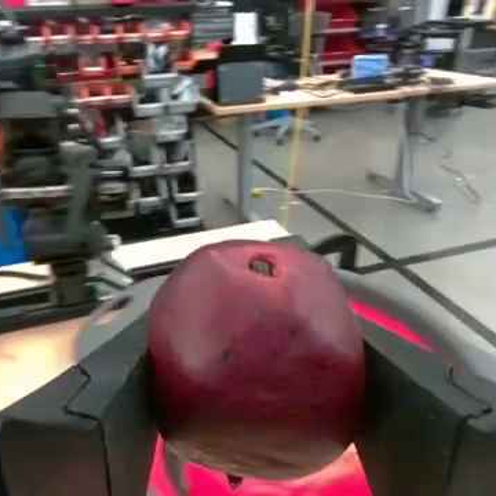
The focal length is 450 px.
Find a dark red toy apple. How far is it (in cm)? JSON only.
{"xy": [256, 336], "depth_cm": 7.2}
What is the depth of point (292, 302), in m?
0.07
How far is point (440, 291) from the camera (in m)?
2.08
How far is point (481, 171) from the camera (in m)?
3.35
